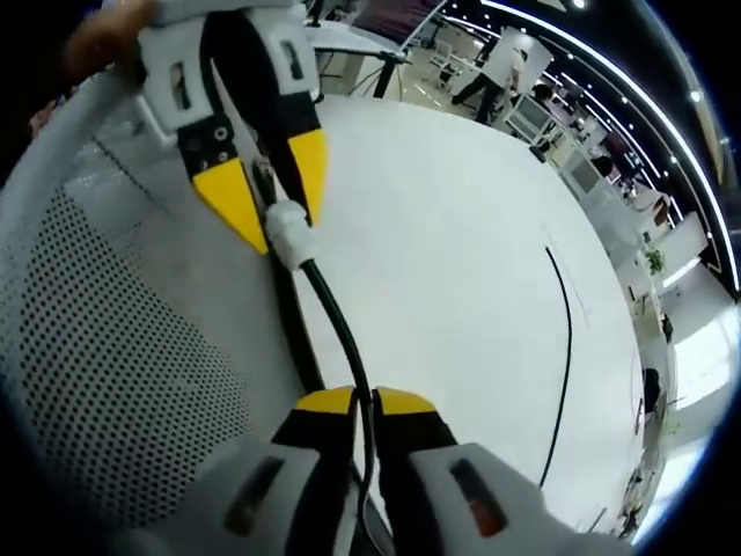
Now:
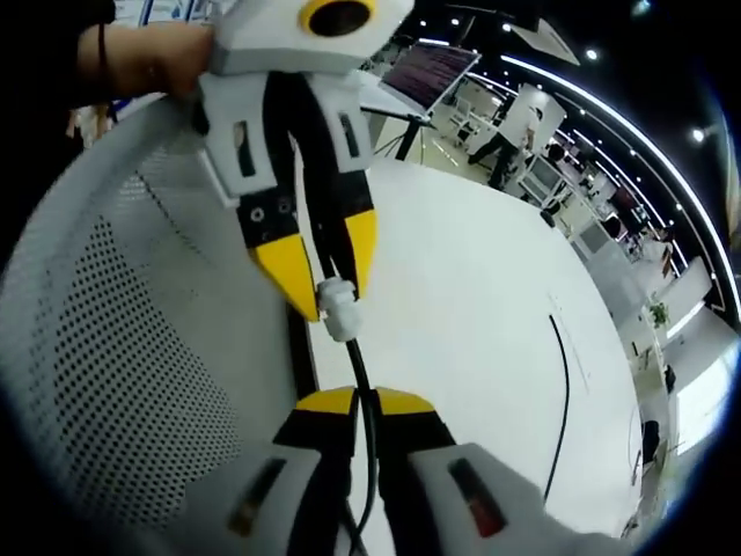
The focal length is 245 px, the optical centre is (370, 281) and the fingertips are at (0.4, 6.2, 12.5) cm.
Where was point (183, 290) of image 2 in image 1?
[165, 254]
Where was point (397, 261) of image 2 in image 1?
[377, 194]
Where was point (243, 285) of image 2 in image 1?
[224, 243]
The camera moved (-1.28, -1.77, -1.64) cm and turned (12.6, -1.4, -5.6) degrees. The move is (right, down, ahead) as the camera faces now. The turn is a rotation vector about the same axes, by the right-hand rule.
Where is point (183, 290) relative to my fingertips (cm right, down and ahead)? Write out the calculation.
Same point in image 1: (165, 254)
Lens distortion: too large to triangulate
Estimated depth ≈ 23.0 cm
Right of the camera ≈ -22.3 cm
Down from the camera ≈ 1.0 cm
From the fingertips = (right, down, depth) − fingertips = (-22.3, 1.0, 23.0) − (0.4, 6.2, 12.5) = (-22.7, -5.2, 10.5) cm
Between the fingers? no
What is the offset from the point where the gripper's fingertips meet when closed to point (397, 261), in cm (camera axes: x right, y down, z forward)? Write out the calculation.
Same point in image 1: (377, 194)
Lens distortion: too large to triangulate
Estimated depth ≈ 37.5 cm
Right of the camera = (x − centre x) × depth ÷ focal length = (397 − 370) × 37.5 ÷ 245 = 4.1 cm
Down from the camera = (y − centre y) × depth ÷ focal length = (261 − 281) × 37.5 ÷ 245 = -3.1 cm
From the fingertips = (right, down, depth) − fingertips = (4.1, -3.1, 37.5) − (0.4, 6.2, 12.5) = (3.7, -9.3, 25.0) cm
Between the fingers? no
